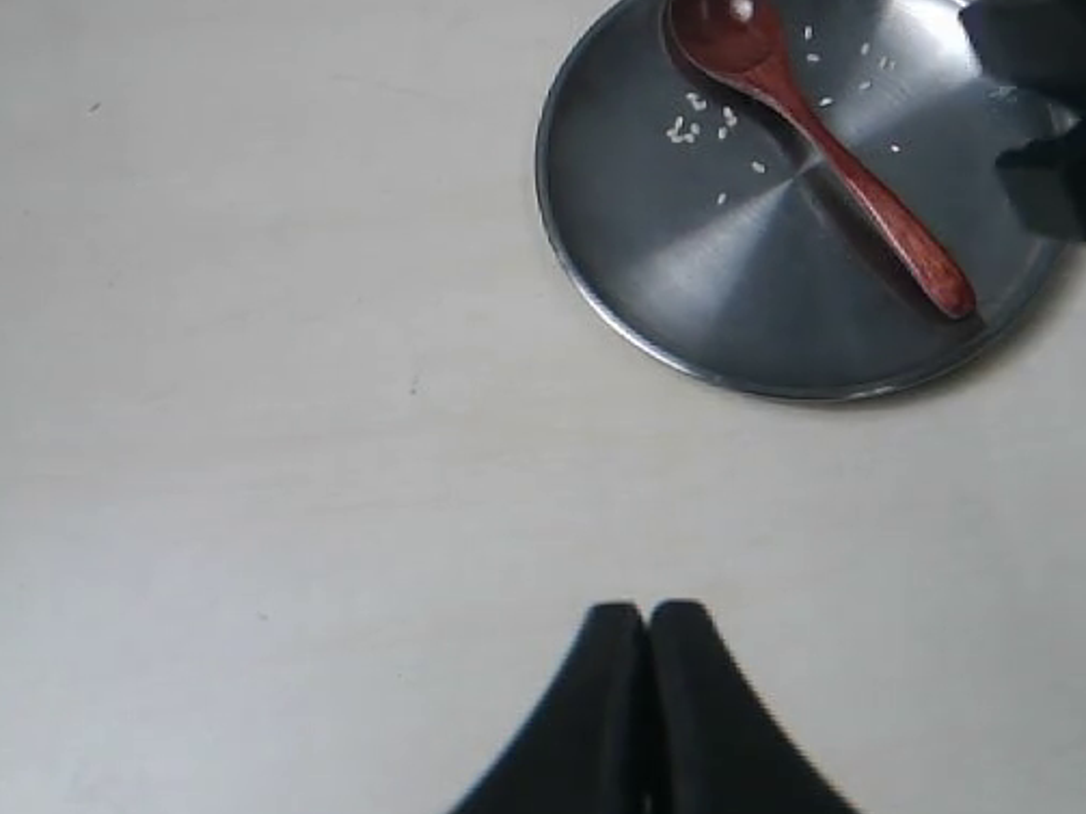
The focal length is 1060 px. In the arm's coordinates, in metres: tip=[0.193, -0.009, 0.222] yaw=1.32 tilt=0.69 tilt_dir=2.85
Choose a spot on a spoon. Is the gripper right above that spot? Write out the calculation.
Spoon: at (720, 18)
Where the gripper would land: (612, 735)
Gap right in the image ~ 0.041 m
Gap up in the image ~ 0.279 m
Image right, in the arm's axes = (cos(yaw), sin(yaw)) = (cos(1.32), sin(1.32)) = (0.248, 0.969)
Image up, in the arm's axes = (-sin(yaw), cos(yaw)) = (-0.969, 0.248)
Move = gap right * image right + gap up * image up = 0.041 * (0.248, 0.969) + 0.279 * (-0.969, 0.248) = (-0.260, 0.109) m
New position = tip + move = (0.193, -0.009) + (-0.260, 0.109) = (-0.067, 0.100) m
Distance to move = sqrt((-0.260)**2 + 0.109**2) = 0.282 m
Lined up (within 0.02 m)? 0.282 >= 0.02, so no
